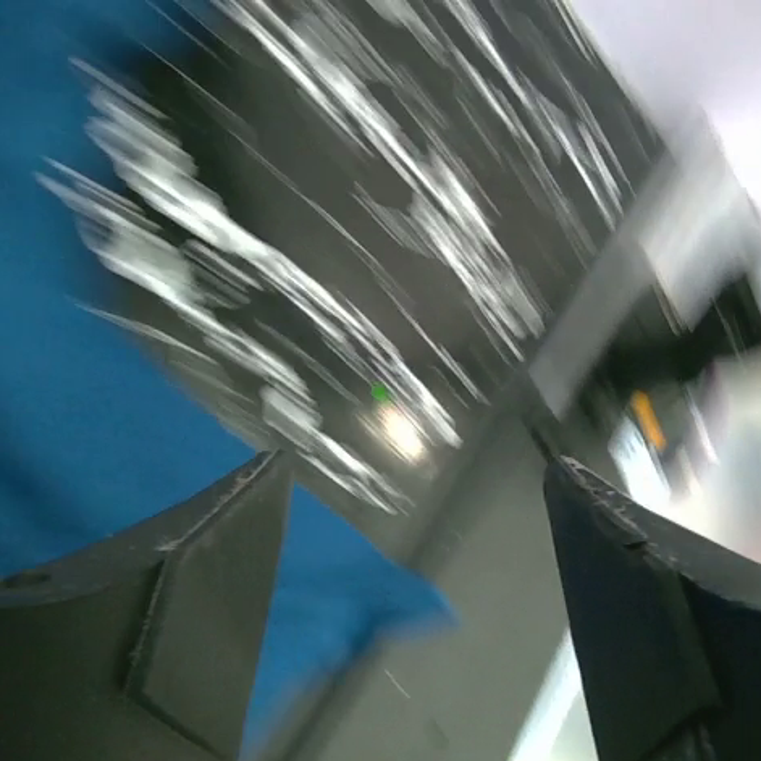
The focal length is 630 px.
Report the distance the blue cloth at [52, 437] lies ahead of the fingertips along the gripper's heading.
Answer:
~87 millimetres
Is the blue cloth at [52, 437] on the gripper's right or left side?
Answer:
Left
